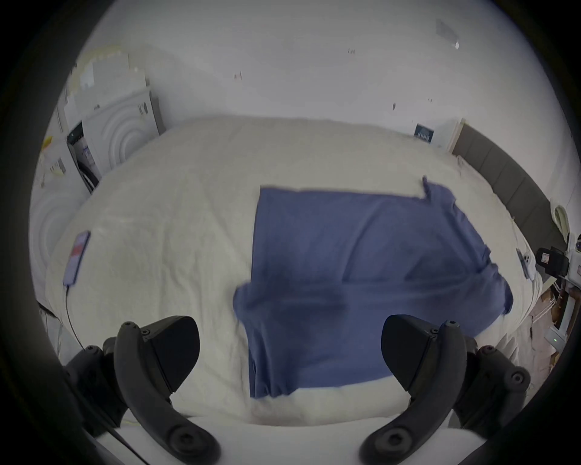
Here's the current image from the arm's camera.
(1) The spot at (x=293, y=379) or the spot at (x=310, y=287), farther from camera?
Solution: spot at (x=310, y=287)
(2) Where along the depth axis is the spot at (x=223, y=328), counting from the camera, in centimeters? Leave out the unit.
Solution: 19.1
(3) Could you check if the spot at (x=269, y=121) is closer to the camera than 58 centimetres?
Solution: nope
(4) Give the depth of the spot at (x=263, y=317) relative to the camera. I need it in centimeters. Leave out the unit.
Solution: 19.9
(5) Estimate how far from the lens the spot at (x=242, y=176) is. I need it in centimeters. Leave out the unit.
Solution: 39.0
(6) how far away is the spot at (x=190, y=110) from the camera in this shot
I need it in centimeters. Leave out the unit.
Solution: 83.9
(7) How far is the spot at (x=223, y=328) located from the spot at (x=242, y=176), in centimeters? Leave out the unit.
Solution: 33.0
